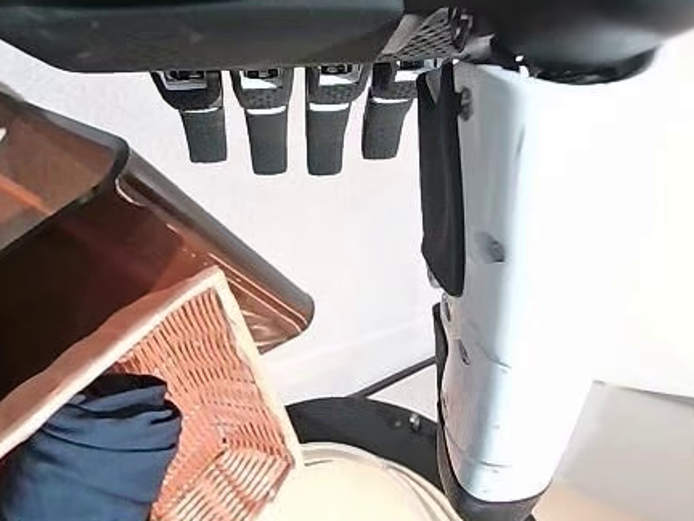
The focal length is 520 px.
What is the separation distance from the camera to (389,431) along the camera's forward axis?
573mm

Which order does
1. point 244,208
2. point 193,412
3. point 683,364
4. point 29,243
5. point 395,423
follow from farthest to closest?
point 683,364, point 244,208, point 395,423, point 193,412, point 29,243

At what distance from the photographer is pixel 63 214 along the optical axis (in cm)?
29.9

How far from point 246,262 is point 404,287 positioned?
101.7 centimetres

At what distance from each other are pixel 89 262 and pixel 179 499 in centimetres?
22.7

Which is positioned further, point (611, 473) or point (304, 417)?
point (611, 473)

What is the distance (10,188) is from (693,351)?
4.651ft

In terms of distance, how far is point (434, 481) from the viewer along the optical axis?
1.747 ft

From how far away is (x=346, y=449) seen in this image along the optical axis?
0.515 meters

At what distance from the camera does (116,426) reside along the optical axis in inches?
11.29

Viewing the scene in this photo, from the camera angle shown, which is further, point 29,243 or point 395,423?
point 395,423

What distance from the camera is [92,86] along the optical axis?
0.572 meters

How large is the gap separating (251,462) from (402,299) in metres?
0.962

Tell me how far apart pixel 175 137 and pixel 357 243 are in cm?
54.4

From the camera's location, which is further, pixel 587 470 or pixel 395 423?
pixel 587 470

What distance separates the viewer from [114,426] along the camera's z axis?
0.286 meters

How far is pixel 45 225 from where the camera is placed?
0.302 m

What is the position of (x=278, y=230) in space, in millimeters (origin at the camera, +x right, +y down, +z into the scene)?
(-123, -53, 919)

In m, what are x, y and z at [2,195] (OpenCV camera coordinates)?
(-0.373, -0.069, 0.523)

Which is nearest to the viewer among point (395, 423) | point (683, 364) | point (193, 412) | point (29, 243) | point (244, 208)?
point (29, 243)

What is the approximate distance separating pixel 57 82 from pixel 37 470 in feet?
1.444

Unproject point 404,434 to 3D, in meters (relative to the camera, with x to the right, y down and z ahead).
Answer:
(0.058, 0.181, 0.573)

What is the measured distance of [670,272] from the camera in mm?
1236
